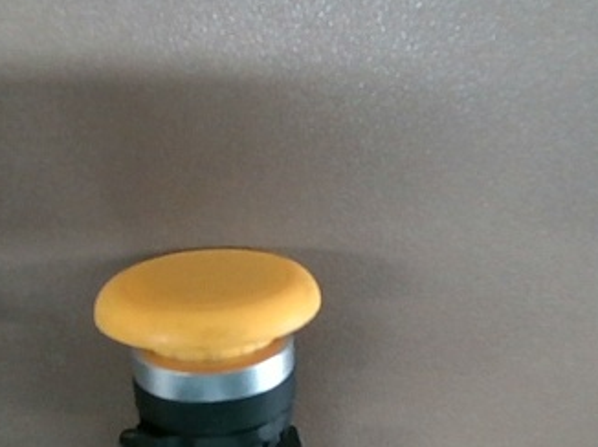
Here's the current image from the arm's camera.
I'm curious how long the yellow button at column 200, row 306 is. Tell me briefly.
I'd put the yellow button at column 200, row 306 at 4.0 cm.
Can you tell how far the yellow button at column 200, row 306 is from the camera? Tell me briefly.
The yellow button at column 200, row 306 sits about 12.4 cm away.
